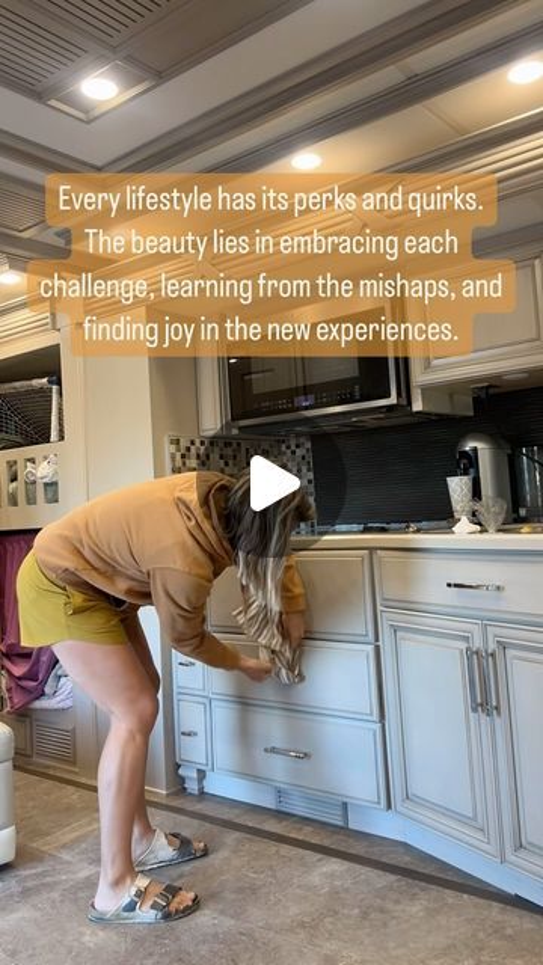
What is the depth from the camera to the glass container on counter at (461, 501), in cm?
250.9
